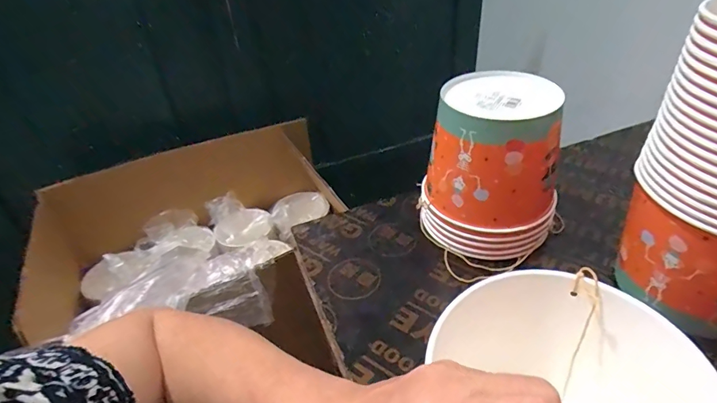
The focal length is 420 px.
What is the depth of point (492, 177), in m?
0.44
